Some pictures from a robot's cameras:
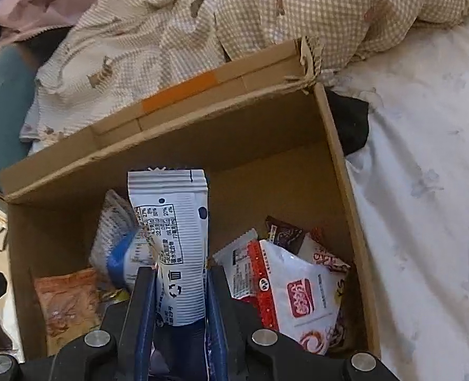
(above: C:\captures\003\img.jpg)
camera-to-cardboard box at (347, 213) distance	0.169 m
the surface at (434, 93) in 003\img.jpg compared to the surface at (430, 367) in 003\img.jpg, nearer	The surface at (430, 367) in 003\img.jpg
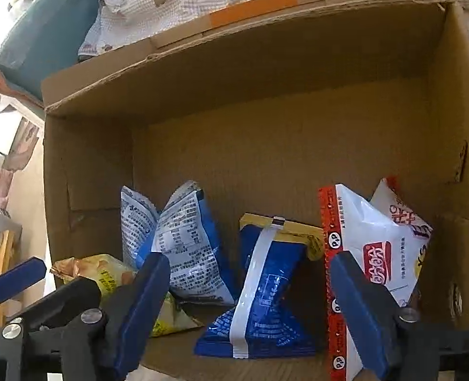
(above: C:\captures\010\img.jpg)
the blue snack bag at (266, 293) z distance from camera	0.162 m
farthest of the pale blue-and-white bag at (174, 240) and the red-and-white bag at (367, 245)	The pale blue-and-white bag
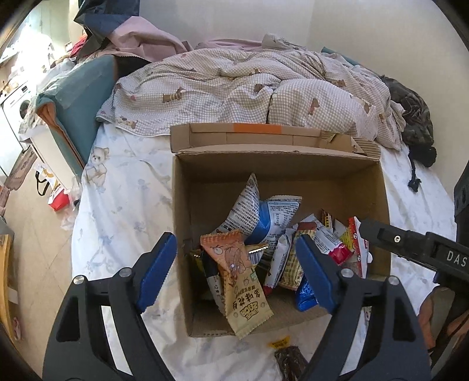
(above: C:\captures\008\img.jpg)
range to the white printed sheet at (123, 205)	0.288 m
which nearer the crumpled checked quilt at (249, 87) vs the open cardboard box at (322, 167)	The open cardboard box
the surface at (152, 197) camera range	0.308 m
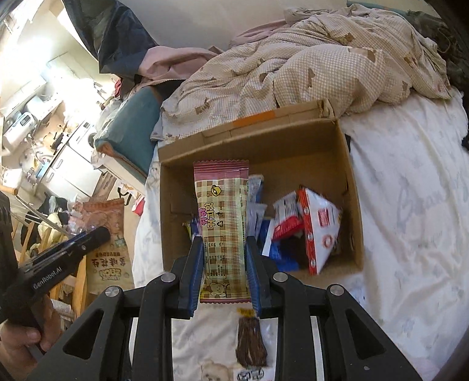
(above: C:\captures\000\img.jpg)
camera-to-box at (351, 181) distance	0.184 m
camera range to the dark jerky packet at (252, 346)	0.209 m
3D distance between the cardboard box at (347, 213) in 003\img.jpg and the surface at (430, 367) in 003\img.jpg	0.140 m
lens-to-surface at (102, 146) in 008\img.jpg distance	0.371 m
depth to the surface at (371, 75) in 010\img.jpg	0.176 m
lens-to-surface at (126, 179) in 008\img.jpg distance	0.325 m
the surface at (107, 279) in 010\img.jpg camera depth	0.173 m
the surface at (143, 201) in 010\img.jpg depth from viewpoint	0.234 m
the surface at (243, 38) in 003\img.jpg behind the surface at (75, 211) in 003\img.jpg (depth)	0.064 m
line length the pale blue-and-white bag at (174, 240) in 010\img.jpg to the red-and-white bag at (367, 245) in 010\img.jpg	0.131 m
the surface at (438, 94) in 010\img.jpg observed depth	0.139 m
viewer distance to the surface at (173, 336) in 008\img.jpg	0.169 m
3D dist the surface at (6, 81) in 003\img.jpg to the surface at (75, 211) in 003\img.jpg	0.550 m
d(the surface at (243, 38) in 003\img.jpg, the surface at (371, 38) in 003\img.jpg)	0.162 m
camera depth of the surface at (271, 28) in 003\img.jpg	0.356 m
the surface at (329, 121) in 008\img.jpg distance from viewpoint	0.370 m
